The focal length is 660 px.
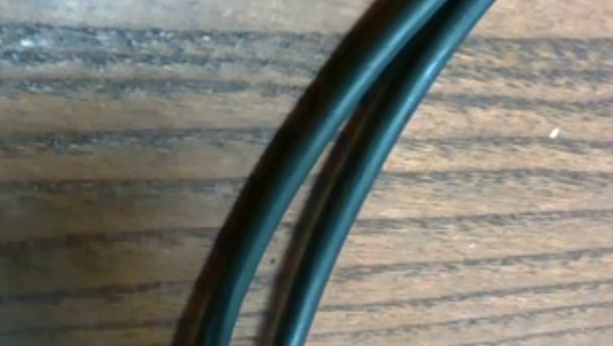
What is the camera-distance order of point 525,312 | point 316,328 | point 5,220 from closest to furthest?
point 5,220, point 316,328, point 525,312

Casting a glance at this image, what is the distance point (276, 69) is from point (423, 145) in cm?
2.5

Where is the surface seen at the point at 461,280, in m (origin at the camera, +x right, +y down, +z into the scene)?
(0.024, 0.017, 0.106)

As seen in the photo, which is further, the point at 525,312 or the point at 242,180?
the point at 525,312

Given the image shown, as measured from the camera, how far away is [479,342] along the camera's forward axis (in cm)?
11.9

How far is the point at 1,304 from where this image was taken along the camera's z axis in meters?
0.07

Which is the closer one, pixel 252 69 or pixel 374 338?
pixel 252 69

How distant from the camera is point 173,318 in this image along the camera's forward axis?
0.08 m

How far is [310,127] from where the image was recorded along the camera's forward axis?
7.4 centimetres

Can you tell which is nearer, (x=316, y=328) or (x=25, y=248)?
(x=25, y=248)

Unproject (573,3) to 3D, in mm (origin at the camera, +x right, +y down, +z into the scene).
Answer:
(31, -20, 85)

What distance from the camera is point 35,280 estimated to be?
0.223 ft

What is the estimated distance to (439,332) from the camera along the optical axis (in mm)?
111

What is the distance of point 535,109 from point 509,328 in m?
0.05

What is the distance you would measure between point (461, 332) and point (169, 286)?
58 mm

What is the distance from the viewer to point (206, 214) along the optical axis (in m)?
0.07

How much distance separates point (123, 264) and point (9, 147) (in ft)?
0.07

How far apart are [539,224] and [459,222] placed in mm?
17

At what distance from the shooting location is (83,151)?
63mm

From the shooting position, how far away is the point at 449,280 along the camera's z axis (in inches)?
4.12

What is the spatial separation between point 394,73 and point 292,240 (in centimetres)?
2.4

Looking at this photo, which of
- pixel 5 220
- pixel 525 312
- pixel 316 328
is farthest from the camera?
pixel 525 312

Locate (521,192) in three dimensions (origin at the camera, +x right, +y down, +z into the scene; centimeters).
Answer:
(3.1, 0.3, 10.1)
